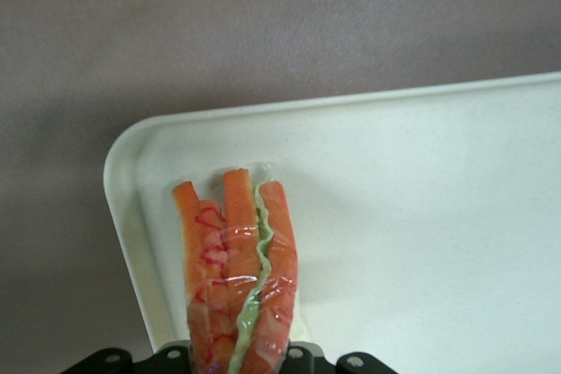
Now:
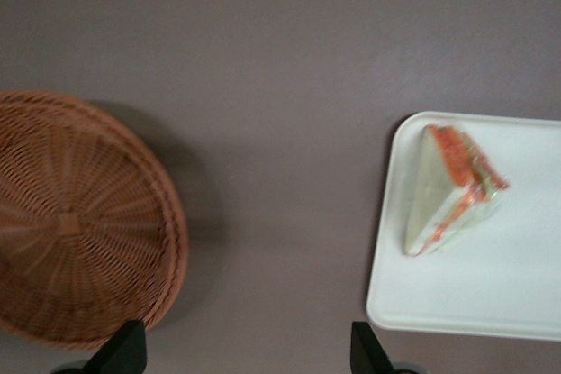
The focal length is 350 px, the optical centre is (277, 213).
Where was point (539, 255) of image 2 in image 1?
[477, 329]
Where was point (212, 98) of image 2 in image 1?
out of view
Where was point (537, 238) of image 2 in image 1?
[466, 304]
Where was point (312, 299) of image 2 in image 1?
out of view
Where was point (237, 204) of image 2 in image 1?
out of view
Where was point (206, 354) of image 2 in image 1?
out of view
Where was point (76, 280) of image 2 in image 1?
out of view
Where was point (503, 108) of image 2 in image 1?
[337, 73]
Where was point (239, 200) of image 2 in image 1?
out of view
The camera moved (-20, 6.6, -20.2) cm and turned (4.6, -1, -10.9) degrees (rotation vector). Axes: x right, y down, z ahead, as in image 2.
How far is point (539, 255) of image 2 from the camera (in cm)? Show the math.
Same point in image 1: (477, 329)
Lens distortion: small
With the camera's turn undone = (477, 329) rotated by (-4.6, 1, 10.9) degrees = (463, 401)
Disparity in y = 401 - 255 = 146 px
Pixels from centre = 401 - 213 = 188 px
Depth = (focal length * move down - pixels from centre * move ahead) / disparity = (350 * 6.6 - 188 * (-20.2)) / 146 = (2310 - (-3797.6)) / 146 = 6107.6 / 146 = 41.8 cm
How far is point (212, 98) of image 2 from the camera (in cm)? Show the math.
Same point in image 1: out of view, so can't triangulate
Depth by eye ~ 37.6 cm
